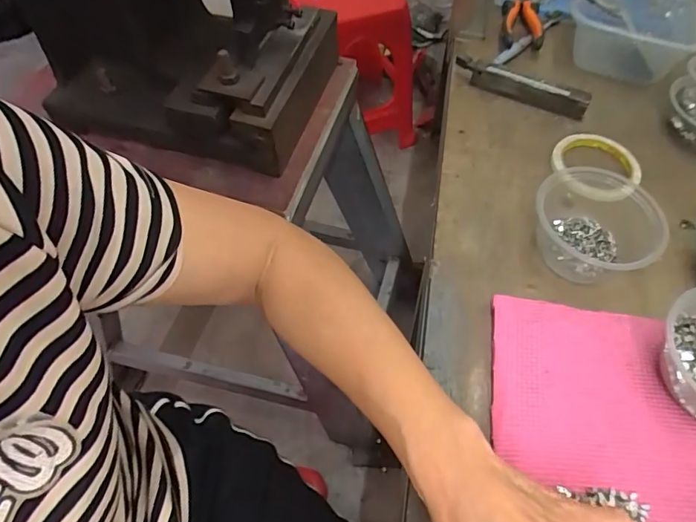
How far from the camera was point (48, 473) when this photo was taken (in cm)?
25.6

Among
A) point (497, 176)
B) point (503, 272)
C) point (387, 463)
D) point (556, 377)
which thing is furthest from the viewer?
point (387, 463)

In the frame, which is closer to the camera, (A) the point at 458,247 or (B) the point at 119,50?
(A) the point at 458,247

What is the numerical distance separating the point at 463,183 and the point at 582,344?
20.8cm

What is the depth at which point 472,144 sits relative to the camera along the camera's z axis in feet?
1.773

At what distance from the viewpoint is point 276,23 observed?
52.7 cm

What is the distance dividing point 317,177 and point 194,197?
23.37 inches

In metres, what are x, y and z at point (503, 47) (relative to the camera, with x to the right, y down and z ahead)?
(0.214, -0.294, 0.624)

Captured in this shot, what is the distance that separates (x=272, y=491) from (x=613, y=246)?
17.64 inches

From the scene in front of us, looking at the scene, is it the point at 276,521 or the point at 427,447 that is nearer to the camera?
the point at 427,447

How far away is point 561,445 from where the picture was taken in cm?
35.7

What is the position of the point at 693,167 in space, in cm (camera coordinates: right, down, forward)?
(41.2, -11.1, 52.8)

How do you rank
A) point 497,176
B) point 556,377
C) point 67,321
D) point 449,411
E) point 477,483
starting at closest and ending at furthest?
point 67,321, point 477,483, point 449,411, point 556,377, point 497,176

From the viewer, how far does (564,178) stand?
443 millimetres

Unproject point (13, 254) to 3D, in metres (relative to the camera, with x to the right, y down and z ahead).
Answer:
(-0.139, -0.004, 0.216)

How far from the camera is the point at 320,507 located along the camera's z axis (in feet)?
1.842

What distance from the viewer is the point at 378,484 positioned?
1.008m

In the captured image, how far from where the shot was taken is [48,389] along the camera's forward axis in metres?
0.241

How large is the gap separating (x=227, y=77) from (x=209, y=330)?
31.10 inches

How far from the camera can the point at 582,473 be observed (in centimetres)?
34.6

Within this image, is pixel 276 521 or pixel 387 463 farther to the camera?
pixel 387 463

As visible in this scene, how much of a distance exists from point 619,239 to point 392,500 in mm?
731

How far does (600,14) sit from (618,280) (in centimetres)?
39.1
